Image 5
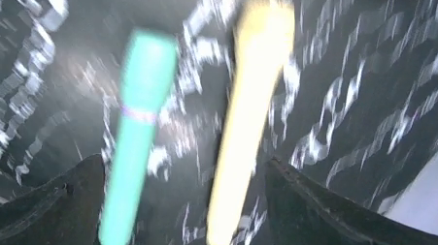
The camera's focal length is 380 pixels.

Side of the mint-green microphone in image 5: left.
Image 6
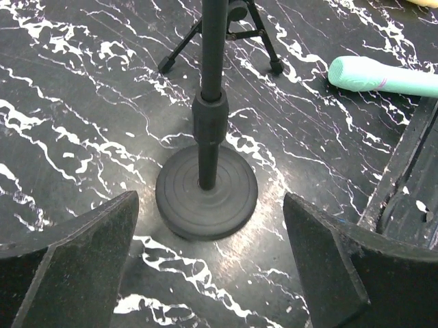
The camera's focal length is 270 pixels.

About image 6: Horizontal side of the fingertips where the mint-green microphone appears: right
